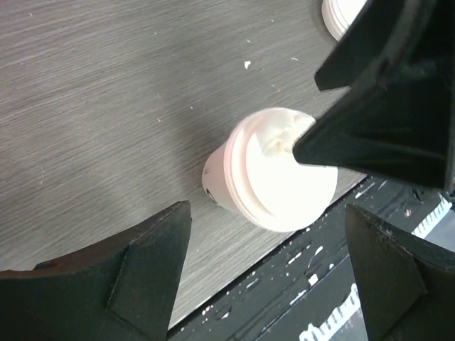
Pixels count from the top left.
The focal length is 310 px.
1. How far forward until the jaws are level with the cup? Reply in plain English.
That'd be 4.9 centimeters.
